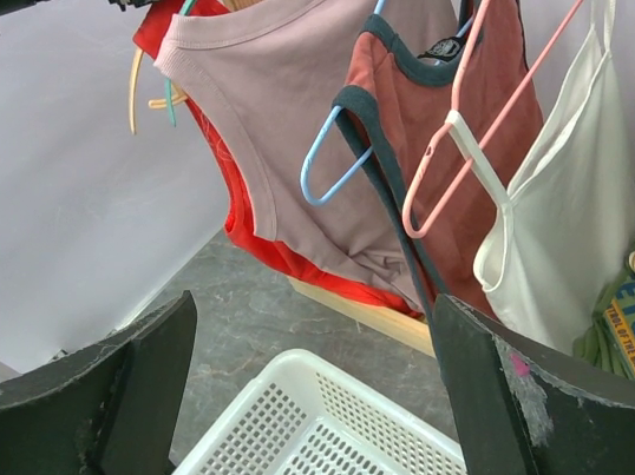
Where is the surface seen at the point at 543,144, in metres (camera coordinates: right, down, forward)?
(0.187, -0.077, 0.378)

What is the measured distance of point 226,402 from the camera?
652mm

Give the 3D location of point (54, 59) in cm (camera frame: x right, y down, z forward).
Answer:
(-40.2, -27.3, 70.5)

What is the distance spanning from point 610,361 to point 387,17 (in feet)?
1.352

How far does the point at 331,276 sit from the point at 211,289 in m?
0.300

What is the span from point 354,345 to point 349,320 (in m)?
0.045

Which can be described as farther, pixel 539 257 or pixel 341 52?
pixel 341 52

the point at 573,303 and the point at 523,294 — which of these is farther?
the point at 573,303

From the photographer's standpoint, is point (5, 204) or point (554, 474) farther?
point (5, 204)

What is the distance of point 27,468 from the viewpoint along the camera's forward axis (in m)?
0.063

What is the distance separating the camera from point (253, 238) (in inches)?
21.00

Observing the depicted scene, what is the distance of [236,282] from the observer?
0.812 m

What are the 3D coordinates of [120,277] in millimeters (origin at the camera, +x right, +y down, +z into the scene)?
(-378, 77, 885)

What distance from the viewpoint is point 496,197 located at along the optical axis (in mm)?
331

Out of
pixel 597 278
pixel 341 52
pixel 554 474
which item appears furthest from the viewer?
pixel 597 278

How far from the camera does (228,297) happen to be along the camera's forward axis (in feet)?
2.604

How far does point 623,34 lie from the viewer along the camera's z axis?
1.856ft

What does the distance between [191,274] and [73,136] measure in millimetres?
308

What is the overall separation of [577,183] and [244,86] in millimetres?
308

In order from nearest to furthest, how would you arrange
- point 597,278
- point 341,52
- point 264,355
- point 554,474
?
point 554,474
point 341,52
point 597,278
point 264,355

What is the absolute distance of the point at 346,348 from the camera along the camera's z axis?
644mm

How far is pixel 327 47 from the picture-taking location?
412 mm

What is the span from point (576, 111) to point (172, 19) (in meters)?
0.346
